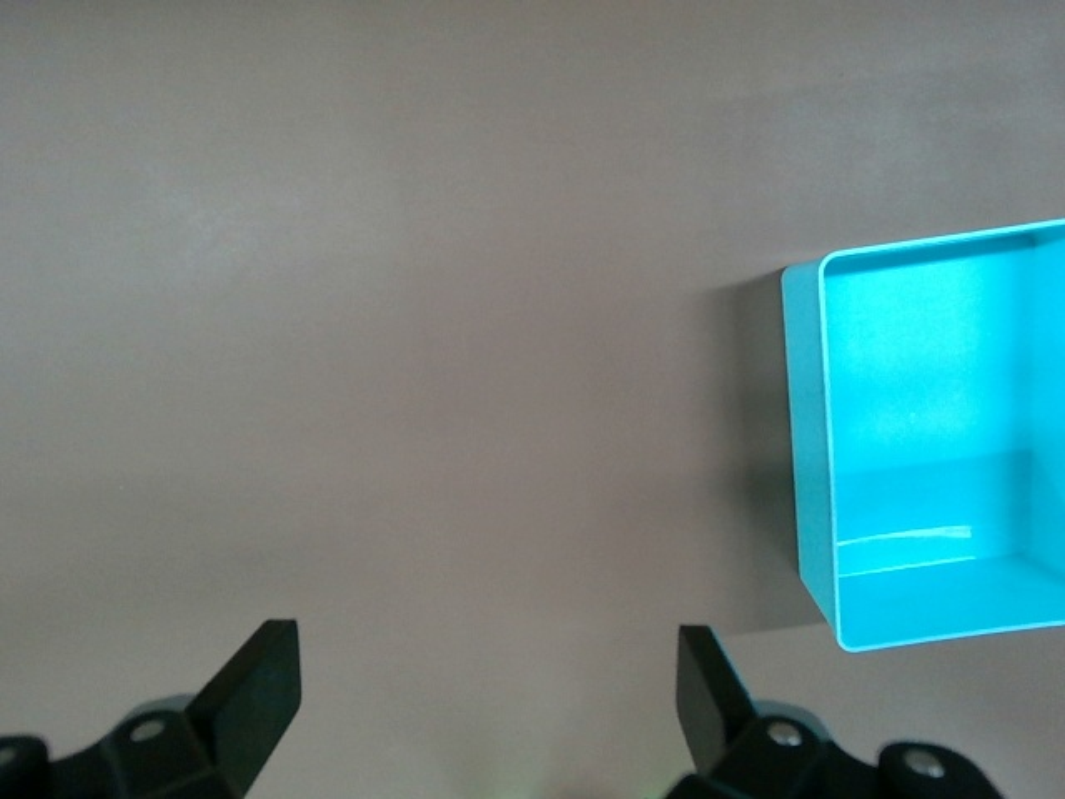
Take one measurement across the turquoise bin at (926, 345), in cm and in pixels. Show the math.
True size: about 33.1 cm
Opposite edges: (922, 240), (947, 637)
Size in the image = sqrt((947 - 922)^2 + (637 - 240)^2) = 398 px
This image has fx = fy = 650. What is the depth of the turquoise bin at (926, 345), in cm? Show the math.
Distance = focal length * true size / size in the image = 650 * 33.1 / 398 = 54.1 cm
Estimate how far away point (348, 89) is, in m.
0.52
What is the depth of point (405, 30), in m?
0.52
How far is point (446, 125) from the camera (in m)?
0.53
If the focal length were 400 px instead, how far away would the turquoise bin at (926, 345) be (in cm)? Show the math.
Distance = focal length * true size / size in the image = 400 * 33.1 / 398 = 33.3 cm
